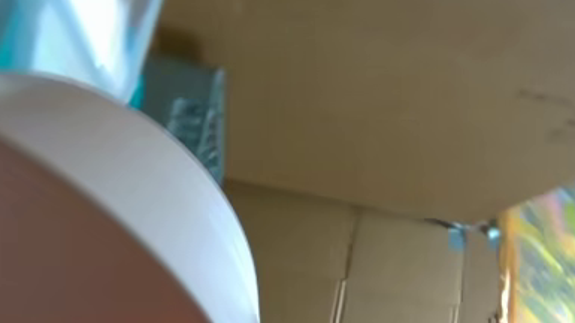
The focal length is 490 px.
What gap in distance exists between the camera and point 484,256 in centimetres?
125.8

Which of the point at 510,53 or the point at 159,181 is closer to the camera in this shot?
the point at 159,181

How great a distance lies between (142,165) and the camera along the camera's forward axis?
0.083 metres

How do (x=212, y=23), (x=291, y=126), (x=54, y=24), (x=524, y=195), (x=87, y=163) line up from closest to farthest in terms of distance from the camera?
(x=87, y=163), (x=54, y=24), (x=212, y=23), (x=291, y=126), (x=524, y=195)

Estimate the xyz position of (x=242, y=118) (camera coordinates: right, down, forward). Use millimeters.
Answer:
(-85, -78, 916)

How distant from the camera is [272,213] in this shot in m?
1.261

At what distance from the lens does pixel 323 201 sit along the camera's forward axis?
128.2 centimetres

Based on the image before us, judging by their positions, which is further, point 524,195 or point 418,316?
point 418,316

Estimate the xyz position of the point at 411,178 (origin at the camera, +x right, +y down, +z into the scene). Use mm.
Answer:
(263, 38, 1057)

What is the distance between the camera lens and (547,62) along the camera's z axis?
644 millimetres

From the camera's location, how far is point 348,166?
105.0 centimetres

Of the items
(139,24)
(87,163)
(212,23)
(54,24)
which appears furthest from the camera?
(212,23)

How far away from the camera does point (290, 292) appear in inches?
47.29

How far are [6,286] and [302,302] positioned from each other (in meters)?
1.126

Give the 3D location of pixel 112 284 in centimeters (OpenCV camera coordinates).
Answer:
(-4.5, 3.2, 12.1)

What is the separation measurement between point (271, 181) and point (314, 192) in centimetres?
11.6

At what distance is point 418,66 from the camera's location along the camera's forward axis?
692 millimetres

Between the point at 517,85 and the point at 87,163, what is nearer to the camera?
the point at 87,163

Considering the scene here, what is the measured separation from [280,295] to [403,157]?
0.477m

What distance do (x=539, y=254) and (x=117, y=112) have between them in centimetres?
137.8

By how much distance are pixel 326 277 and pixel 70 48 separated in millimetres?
989

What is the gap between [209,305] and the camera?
6.9cm

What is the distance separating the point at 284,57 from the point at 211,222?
0.650m
